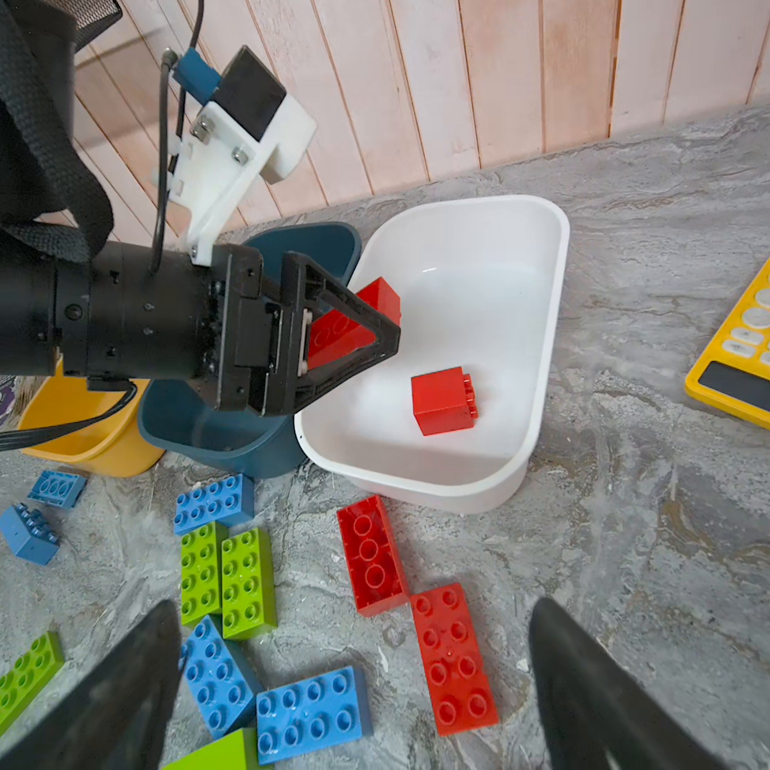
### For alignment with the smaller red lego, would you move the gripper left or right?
right

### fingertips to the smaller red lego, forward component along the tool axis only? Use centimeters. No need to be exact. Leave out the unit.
20

